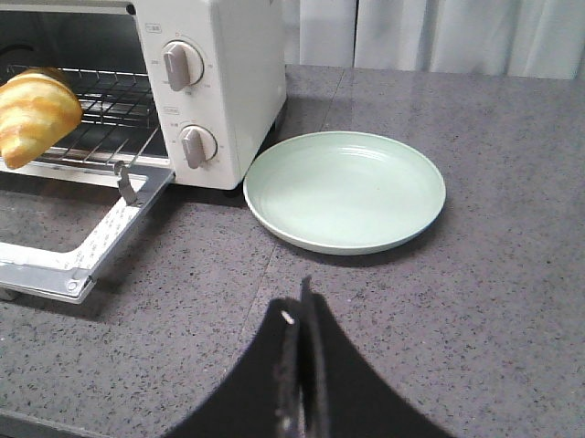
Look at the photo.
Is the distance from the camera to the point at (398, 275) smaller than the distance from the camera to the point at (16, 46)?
yes
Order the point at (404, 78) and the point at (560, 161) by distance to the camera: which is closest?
the point at (560, 161)
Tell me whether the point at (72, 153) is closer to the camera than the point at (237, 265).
no
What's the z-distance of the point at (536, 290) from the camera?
about 36.4 cm
